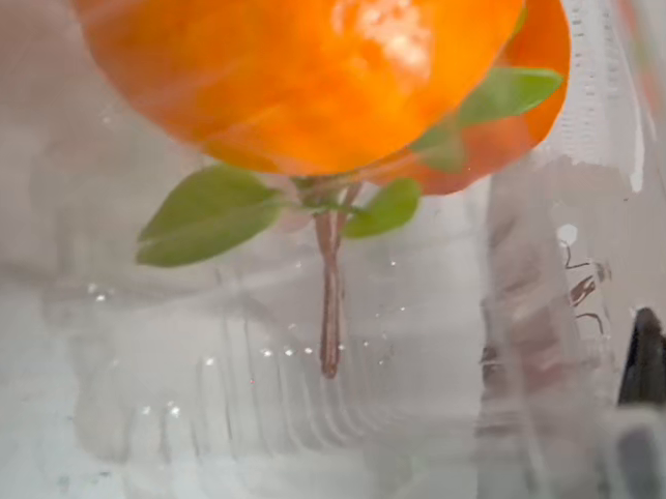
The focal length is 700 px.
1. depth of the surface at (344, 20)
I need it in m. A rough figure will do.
0.09 metres
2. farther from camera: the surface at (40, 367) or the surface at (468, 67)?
the surface at (40, 367)
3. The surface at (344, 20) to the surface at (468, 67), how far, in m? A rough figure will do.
0.02 metres
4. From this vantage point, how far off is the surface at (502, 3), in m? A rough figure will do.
0.10 metres
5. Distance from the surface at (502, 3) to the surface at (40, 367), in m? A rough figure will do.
0.09 metres
